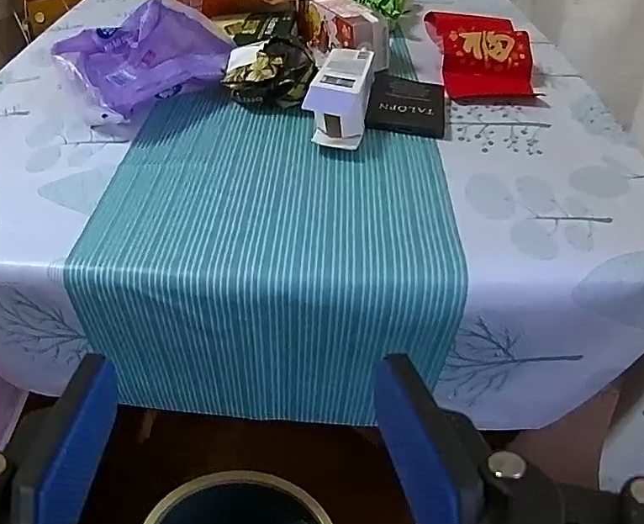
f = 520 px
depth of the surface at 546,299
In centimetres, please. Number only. 27.4
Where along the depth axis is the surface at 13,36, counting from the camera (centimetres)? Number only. 125.8
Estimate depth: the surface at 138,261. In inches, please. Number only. 11.0
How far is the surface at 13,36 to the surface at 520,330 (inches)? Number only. 63.2
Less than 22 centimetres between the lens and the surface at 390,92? no
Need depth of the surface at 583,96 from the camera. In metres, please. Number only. 0.428
